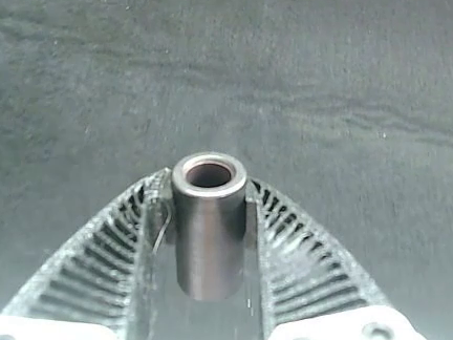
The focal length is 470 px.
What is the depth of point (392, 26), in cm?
32.9
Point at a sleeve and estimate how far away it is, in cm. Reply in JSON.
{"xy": [208, 225], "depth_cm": 12.0}
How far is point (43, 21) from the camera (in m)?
0.237
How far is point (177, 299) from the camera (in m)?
0.219
